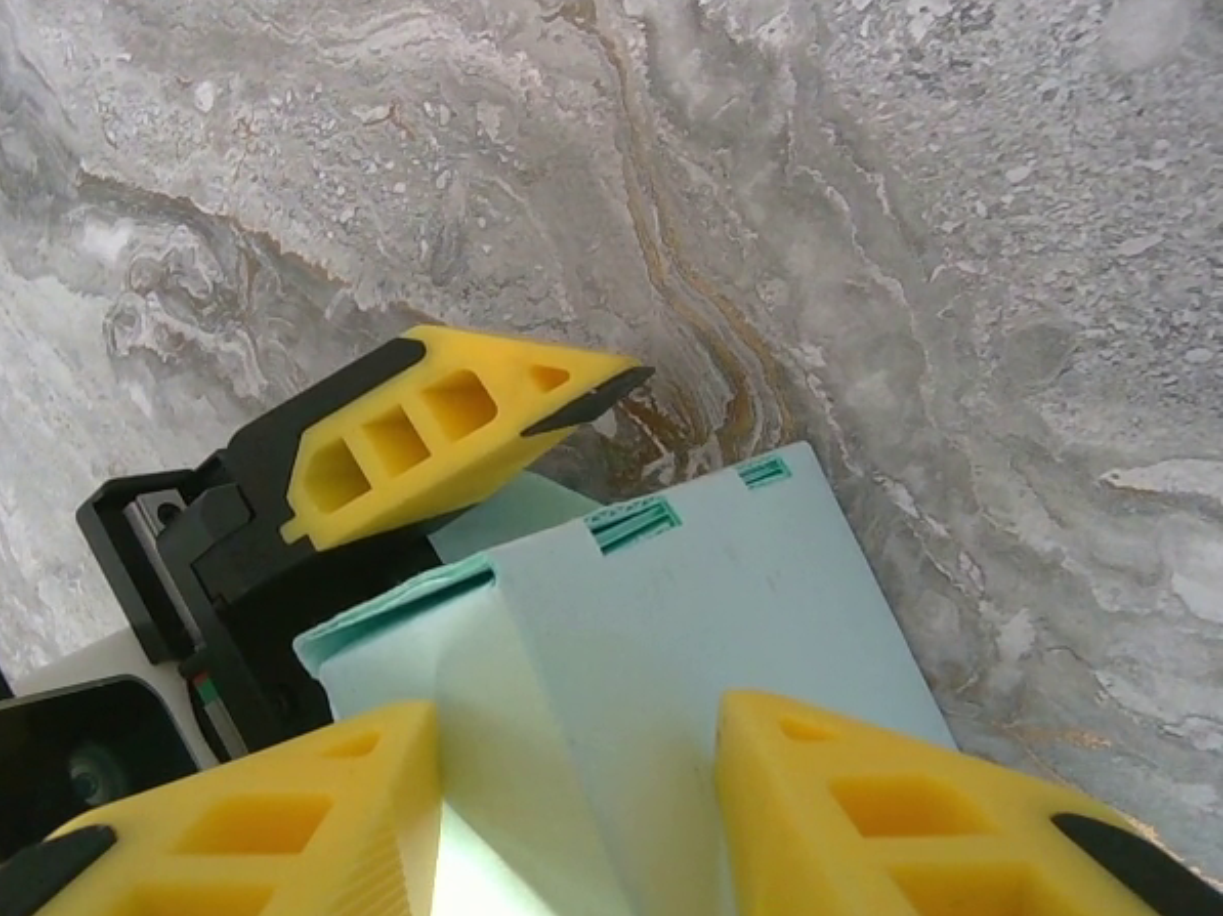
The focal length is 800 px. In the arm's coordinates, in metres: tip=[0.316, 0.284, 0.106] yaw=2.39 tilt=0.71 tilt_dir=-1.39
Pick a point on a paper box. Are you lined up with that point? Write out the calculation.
Paper box: pixel (732, 576)
Where the gripper would land if lowered vertically: (579, 736)
Gap right in the image ≈ 0.003 m
Gap up in the image ≈ 0.012 m
Image right, in the arm's axes = (cos(yaw), sin(yaw)) = (cos(2.39), sin(2.39)) = (-0.731, 0.683)
Image up, in the arm's axes = (-sin(yaw), cos(yaw)) = (-0.683, -0.731)
Move = gap right · image right + gap up · image up = 0.003 · (-0.731, 0.683) + 0.012 · (-0.683, -0.731) = (-0.010, -0.007) m
Target = tip + move = (0.316, 0.284) + (-0.010, -0.007) = (0.306, 0.277) m
Distance to move = √((-0.010)² + (-0.007)²) = 0.012 m
Lined up (within 0.02 m)? 0.012 < 0.02, so yes
